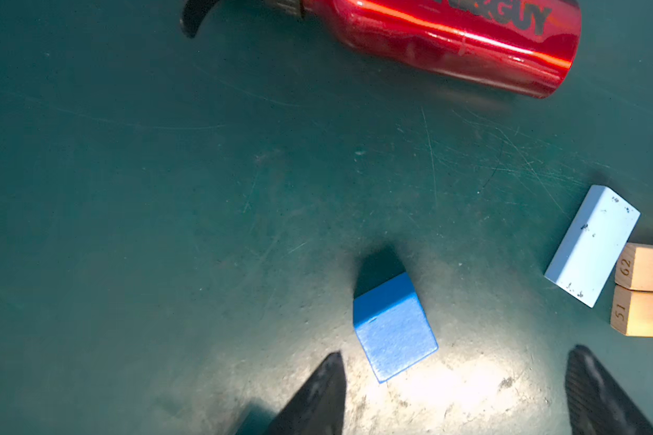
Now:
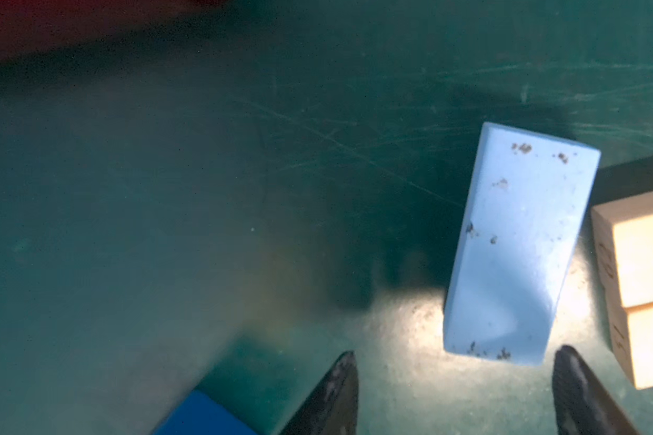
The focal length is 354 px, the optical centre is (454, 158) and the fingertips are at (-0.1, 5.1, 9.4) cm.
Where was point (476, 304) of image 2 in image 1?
[577, 261]
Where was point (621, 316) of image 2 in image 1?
[627, 294]
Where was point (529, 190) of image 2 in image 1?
[612, 218]
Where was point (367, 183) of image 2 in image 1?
[536, 192]
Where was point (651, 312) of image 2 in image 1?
[640, 295]
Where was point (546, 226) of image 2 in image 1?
[616, 236]
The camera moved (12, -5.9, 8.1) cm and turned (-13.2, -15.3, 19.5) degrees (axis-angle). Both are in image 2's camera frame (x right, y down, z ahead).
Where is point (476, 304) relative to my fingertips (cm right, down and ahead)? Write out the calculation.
Same point in image 1: (577, 261)
Lens distortion: small
With the camera's turn undone = (577, 261) rotated by (13.2, 15.3, -19.5) degrees = (708, 117)
Disparity in x = 708 - 476 = 232 px
Pixels from centre = 708 - 454 = 254 px
Depth = (focal length × move right - pixels from centre × move ahead) / disparity = (354 × 12 - 254 × 8.1) / 232 = (4248 - 2057.4) / 232 = 2190.6 / 232 = 9.4 cm
Right of the camera ≈ 0.6 cm
Down from the camera ≈ 3.6 cm
From the fingertips = (right, down, depth) - fingertips = (0.6, 3.6, 9.4) - (-0.1, 5.1, 9.4) = (0.7, -1.5, 0.0) cm
Between the fingers? maybe
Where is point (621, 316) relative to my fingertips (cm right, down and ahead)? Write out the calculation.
Same point in image 1: (627, 294)
Lens distortion: small
With the camera's turn undone = (627, 294) rotated by (13.2, 15.3, -19.5) degrees = (782, 134)
Disparity in y = 134 - 316 = -182 px
Pixels from centre = 134 - 158 = -24 px
Depth = (focal length × move down - pixels from centre × move ahead) / disparity = (354 × (-5.9) - (-24) × 8.1) / (-182) = (-2088.6 - (-194.4)) / (-182) = -1894.2 / (-182) = 10.4 cm
Right of the camera ≈ 4.9 cm
Down from the camera ≈ 4.3 cm
From the fingertips = (right, down, depth) - fingertips = (4.9, 4.3, 10.4) - (-0.1, 5.1, 9.4) = (5.0, -0.8, 1.0) cm
Between the fingers? no
